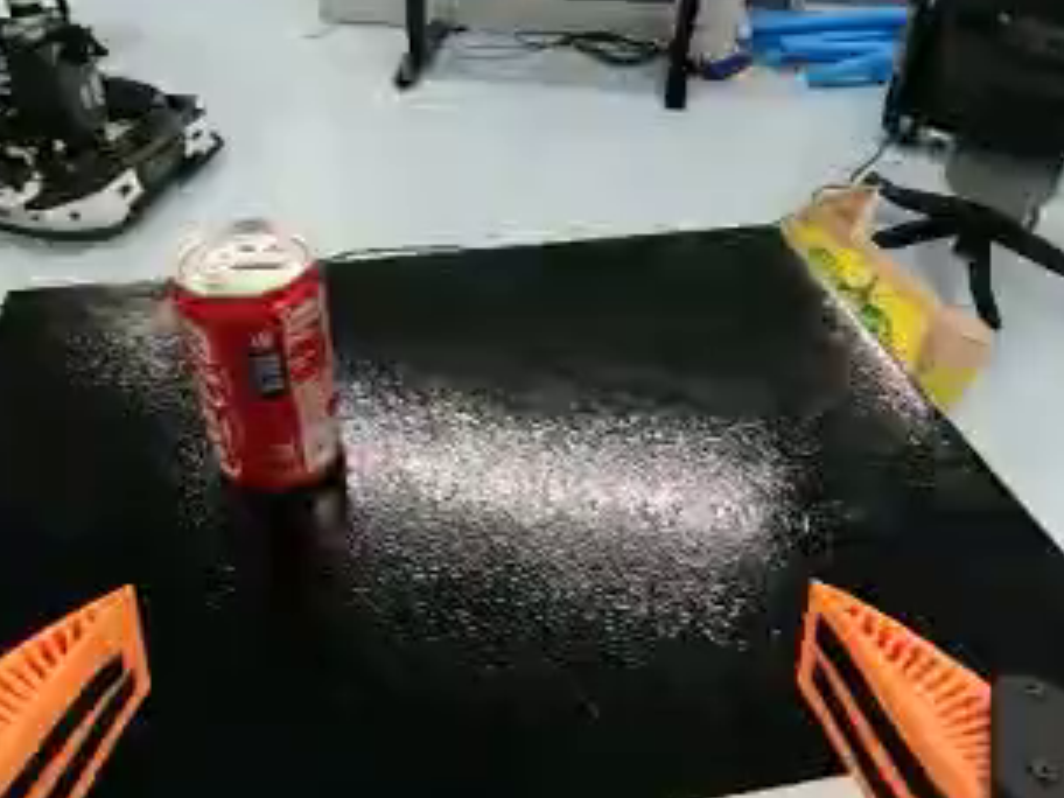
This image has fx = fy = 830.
Q1. What is the longest measurement of the red can at (246, 285) (cm)? Just the number.
A1. 11.0

Q2. Depth to the red can at (246, 285), please. Use cm. Just the number.
A2. 30.1

Q3. How much is the width of the red can at (246, 285) (cm)? Just the number.
A3. 5.3

